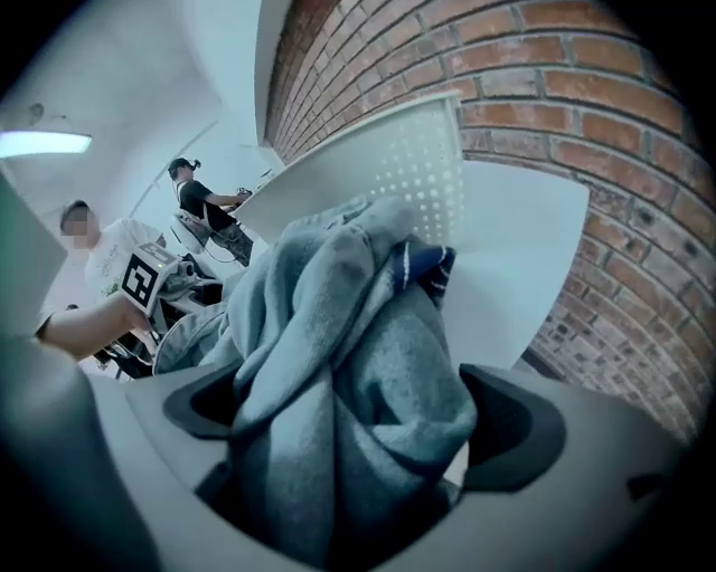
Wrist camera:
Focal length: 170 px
> How much larger is the depth of pixel <244, 179> than that of pixel <304, 135>? (Unit: m) A rough figure will do. Use a full sentence.
From the camera, pixel <244, 179> is more distant than pixel <304, 135> by 1.05 m.
> How far does the camera sit from pixel <250, 179>? (Unit: m) A rough figure will do. Use a full sentence.
In camera coordinates, pixel <250, 179> has a depth of 1.98 m.
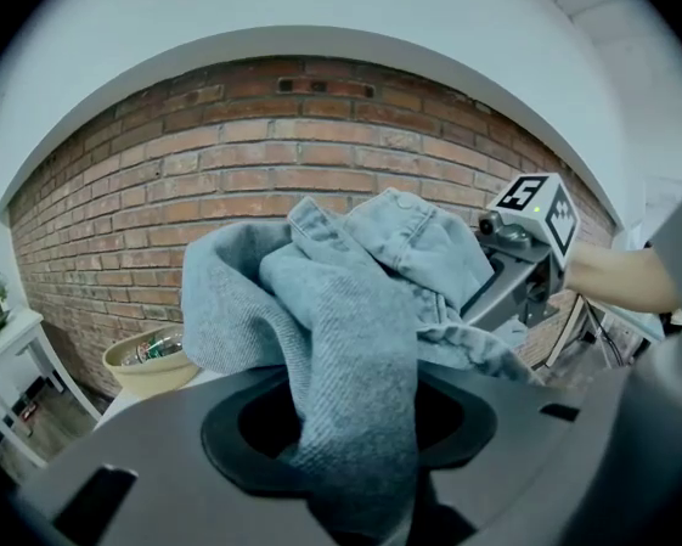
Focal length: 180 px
> How much larger is the depth of pixel <368, 106> than that of pixel <255, 339>? (Unit: m) A rough figure will do. Use a full sentence.
From the camera, pixel <368, 106> is more distant than pixel <255, 339> by 0.27 m.
> How far does the camera sit from pixel <330, 151>? (Unit: m) A rough figure will do. Use a full sentence.
In camera coordinates, pixel <330, 151> has a depth of 0.37 m.
